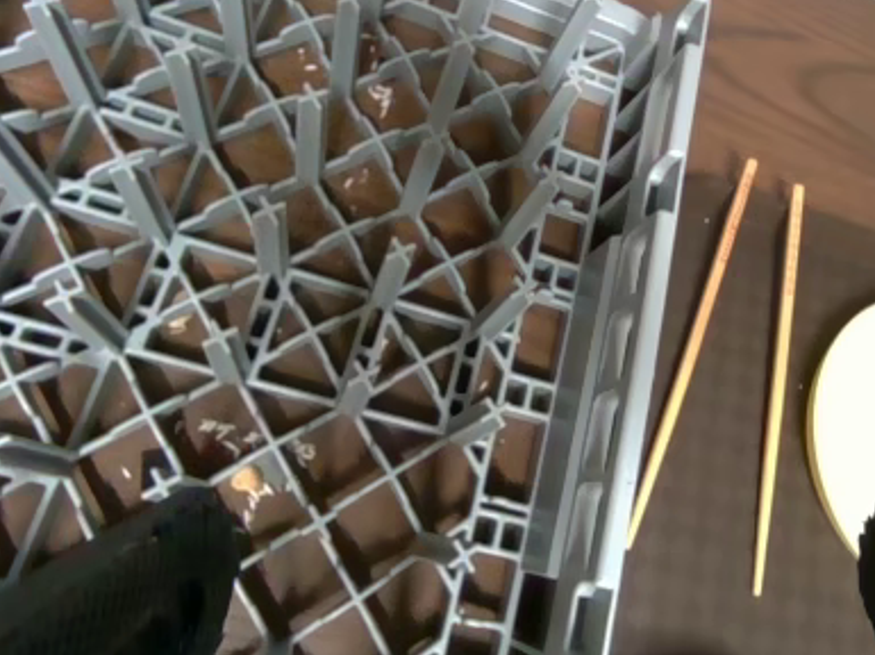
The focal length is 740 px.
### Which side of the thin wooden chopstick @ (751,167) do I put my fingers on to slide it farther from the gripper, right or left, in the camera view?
Left.

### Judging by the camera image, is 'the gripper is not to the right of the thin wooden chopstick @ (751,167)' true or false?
True.

